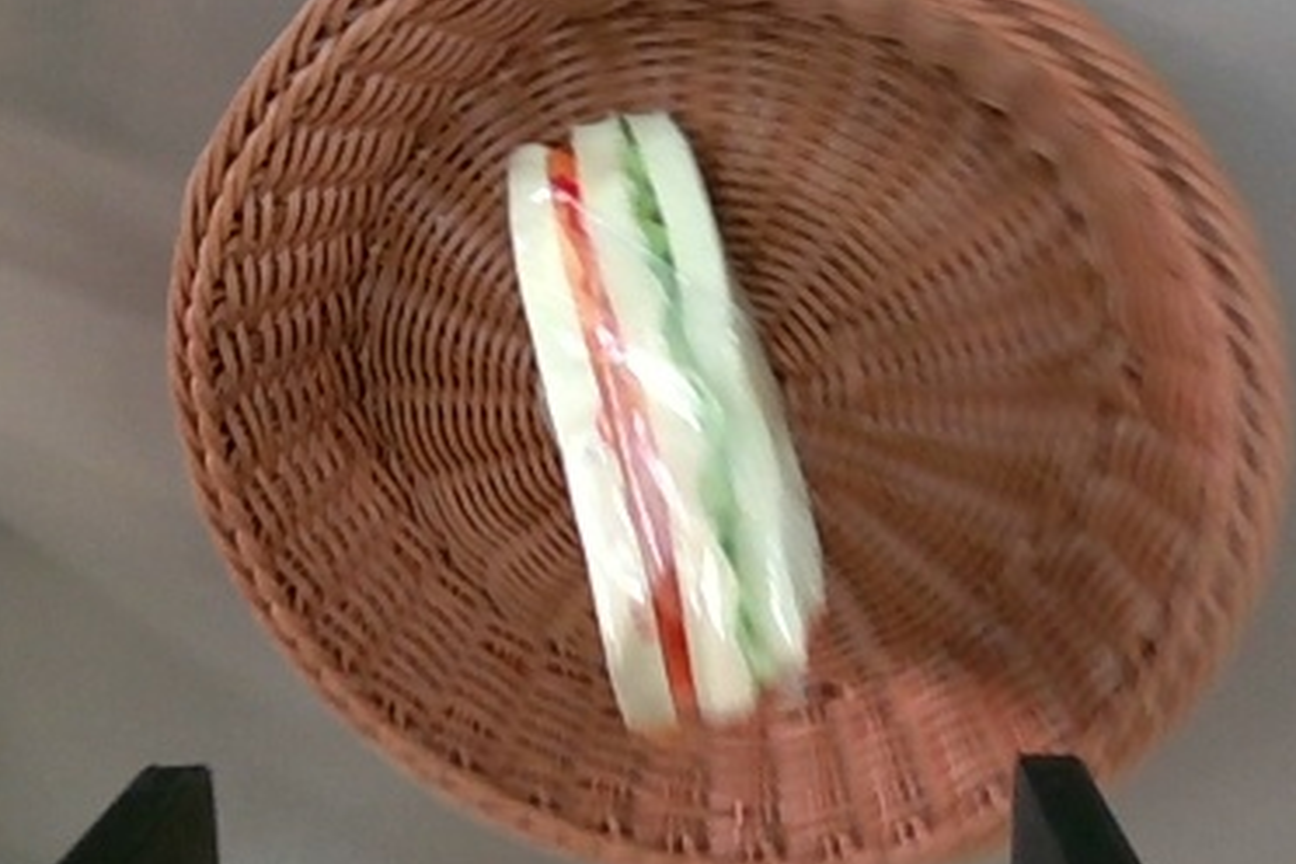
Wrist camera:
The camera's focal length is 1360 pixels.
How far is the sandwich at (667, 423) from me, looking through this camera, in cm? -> About 31.7 cm.
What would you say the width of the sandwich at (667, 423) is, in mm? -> About 53 mm.
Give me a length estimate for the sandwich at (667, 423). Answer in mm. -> About 152 mm.
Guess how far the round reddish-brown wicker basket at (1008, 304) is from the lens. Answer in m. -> About 0.376 m.
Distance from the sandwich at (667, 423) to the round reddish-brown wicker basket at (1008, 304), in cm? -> About 11.4 cm.
